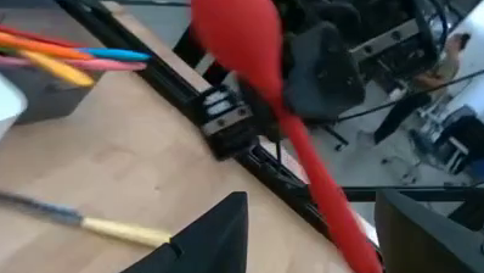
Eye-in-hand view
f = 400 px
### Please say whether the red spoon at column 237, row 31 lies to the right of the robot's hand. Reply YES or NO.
NO.

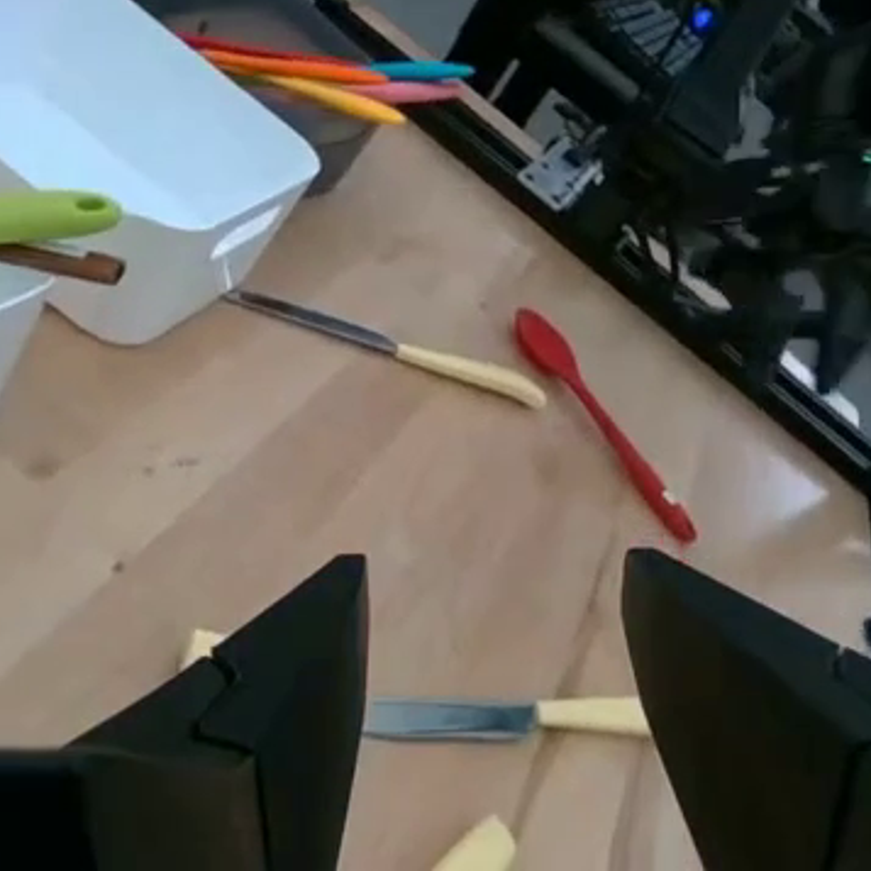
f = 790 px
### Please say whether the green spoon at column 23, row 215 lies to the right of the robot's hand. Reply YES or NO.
NO.

